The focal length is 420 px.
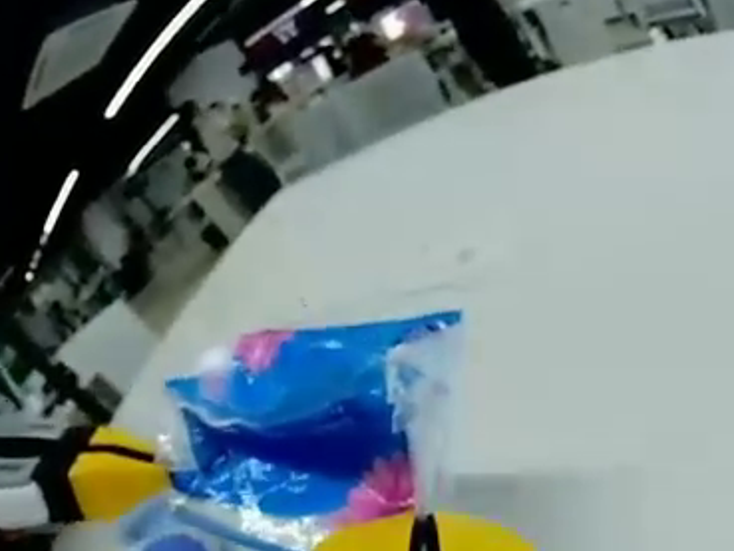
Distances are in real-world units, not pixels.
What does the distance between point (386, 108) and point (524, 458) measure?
3.210 feet

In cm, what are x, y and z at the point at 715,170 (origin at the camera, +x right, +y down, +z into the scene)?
(30.8, -10.8, 27.7)

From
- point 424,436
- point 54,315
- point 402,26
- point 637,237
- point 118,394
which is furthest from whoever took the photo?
point 54,315

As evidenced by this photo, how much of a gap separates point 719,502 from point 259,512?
20.6cm

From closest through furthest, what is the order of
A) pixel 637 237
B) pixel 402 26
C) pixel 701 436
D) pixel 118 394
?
pixel 701 436 → pixel 637 237 → pixel 118 394 → pixel 402 26

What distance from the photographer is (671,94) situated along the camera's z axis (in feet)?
1.369

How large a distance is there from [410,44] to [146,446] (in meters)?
3.048

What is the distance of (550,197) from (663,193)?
0.390 feet

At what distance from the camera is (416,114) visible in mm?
1001

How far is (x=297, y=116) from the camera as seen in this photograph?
113.7 centimetres

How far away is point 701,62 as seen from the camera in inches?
17.56

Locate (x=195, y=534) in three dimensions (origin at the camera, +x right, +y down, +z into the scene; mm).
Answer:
(-154, 213, 289)

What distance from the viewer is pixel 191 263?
4.439 m

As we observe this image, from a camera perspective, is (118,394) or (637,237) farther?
(118,394)

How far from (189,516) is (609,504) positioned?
198mm

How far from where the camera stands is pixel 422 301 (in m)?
0.381

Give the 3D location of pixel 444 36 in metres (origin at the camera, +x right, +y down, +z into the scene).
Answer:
(0.494, -1.706, 2.604)

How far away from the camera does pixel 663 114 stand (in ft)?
1.289

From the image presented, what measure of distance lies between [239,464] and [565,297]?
24.3cm

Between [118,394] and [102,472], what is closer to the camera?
[102,472]

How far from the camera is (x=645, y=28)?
2044 millimetres

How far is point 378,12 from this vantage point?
9.363ft

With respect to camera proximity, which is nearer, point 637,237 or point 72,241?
point 637,237
